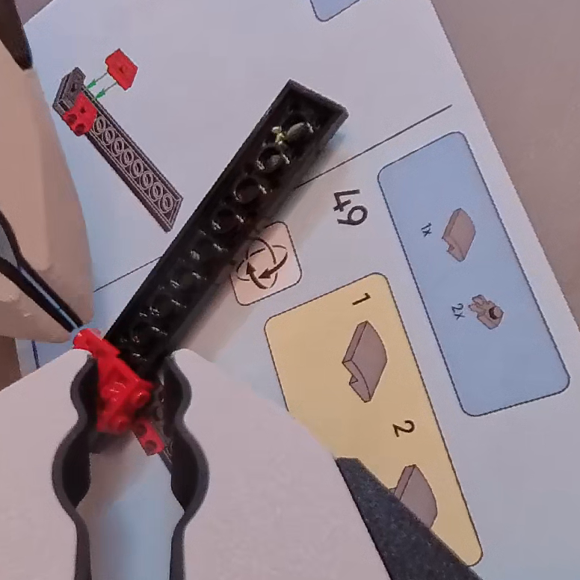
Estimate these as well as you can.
Q1. Find the distance between the surface at (158, 25) and the camera.
A) 175 mm
B) 83 mm
A1. A)

Q2. Which of these is closer to the viewer: the surface at (333, 423) or the surface at (251, 30)?
A) the surface at (251, 30)
B) the surface at (333, 423)
A2. B)

Q3. Camera distance of the surface at (154, 149)?
A) 165 mm
B) 348 mm
C) 37 mm
D) 78 mm
A3. A)

Q4. The surface at (316, 424) and the surface at (158, 25): distance?
A) 28 mm
B) 73 mm
C) 117 mm
D) 45 mm
A4. C)

Q5. Please determine how far apart the surface at (391, 406) and the surface at (251, 30) are.
A) 70 mm
B) 35 mm
C) 99 mm
D) 49 mm
A5. C)

